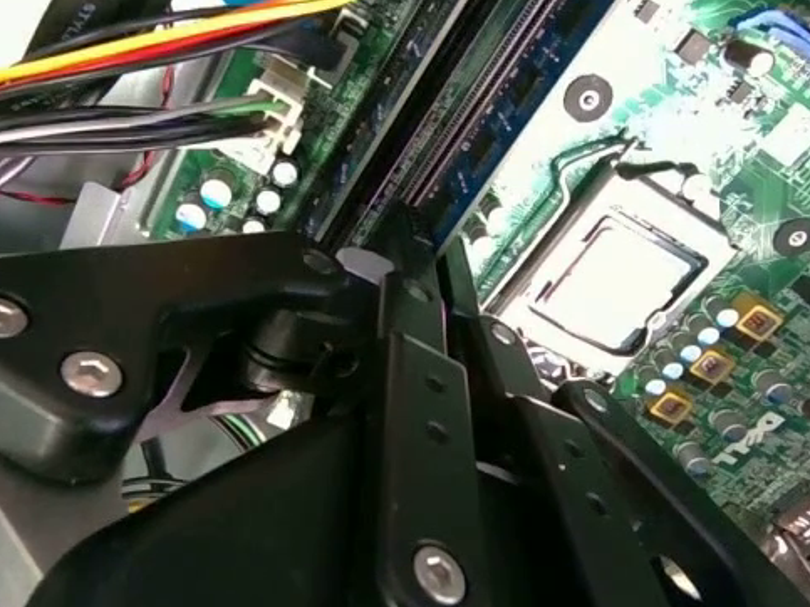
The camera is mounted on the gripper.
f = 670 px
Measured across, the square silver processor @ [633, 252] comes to 5.4 cm.
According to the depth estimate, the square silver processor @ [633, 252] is 17.9 cm from the camera.
